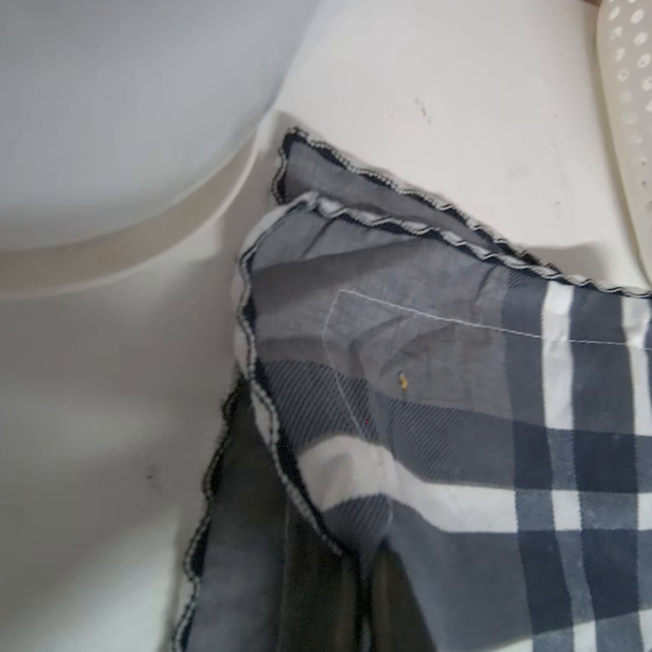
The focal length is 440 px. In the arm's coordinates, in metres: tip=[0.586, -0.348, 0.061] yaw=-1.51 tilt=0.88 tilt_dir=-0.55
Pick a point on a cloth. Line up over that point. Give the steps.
Cloth: pixel (446, 413)
Where the gripper would land: (292, 534)
Gap right in the picture: about 0.042 m
Gap up in the picture: about 0.032 m
Picture right, in the arm's axes = (cos(yaw), sin(yaw)) = (cos(-1.51), sin(-1.51)) = (0.061, -0.998)
Picture up, in the arm's axes = (-sin(yaw), cos(yaw)) = (0.998, 0.061)
Move = gap right * picture right + gap up * picture up = 0.042 * (0.061, -0.998) + 0.032 * (0.998, 0.061) = (0.034, -0.040) m
Goal = tip + move = (0.586, -0.348) + (0.034, -0.040) = (0.620, -0.388) m
Distance to move = sqrt(0.034^2 + (-0.040)^2) = 0.052 m
Lined up before the move (within 0.02 m)? 0.052 >= 0.02, so no
